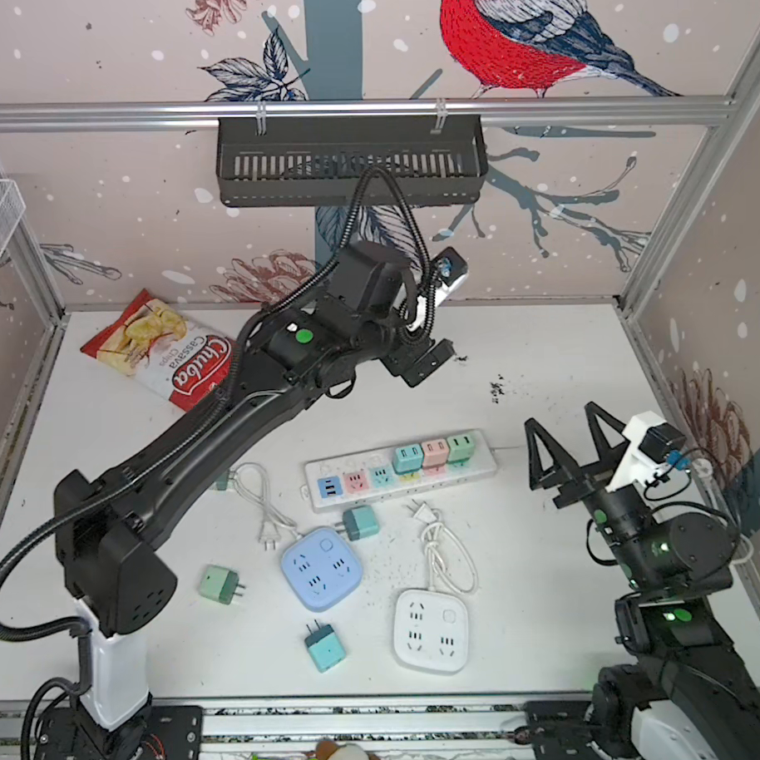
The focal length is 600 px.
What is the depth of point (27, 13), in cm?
85.7
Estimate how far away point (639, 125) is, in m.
0.990
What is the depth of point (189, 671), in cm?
82.4
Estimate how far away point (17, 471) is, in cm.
100.6
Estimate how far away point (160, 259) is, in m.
1.200
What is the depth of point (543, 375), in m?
1.115
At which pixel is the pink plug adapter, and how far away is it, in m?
(436, 451), 0.936 m
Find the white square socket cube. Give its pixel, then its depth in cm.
(432, 627), 81.0 cm
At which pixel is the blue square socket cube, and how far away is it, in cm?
(323, 569), 86.3 cm
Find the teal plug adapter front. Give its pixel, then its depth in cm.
(327, 651), 79.8 cm
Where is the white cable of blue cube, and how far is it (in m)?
(264, 506), 0.948 m
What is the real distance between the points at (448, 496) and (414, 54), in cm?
67.9
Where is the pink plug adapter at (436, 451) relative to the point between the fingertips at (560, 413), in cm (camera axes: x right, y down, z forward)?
-10.6, 7.9, 20.9
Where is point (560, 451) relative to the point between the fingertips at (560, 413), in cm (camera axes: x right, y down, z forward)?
-2.8, 3.4, -6.9
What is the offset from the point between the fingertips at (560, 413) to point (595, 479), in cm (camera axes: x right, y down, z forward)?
0.3, 6.2, -8.4
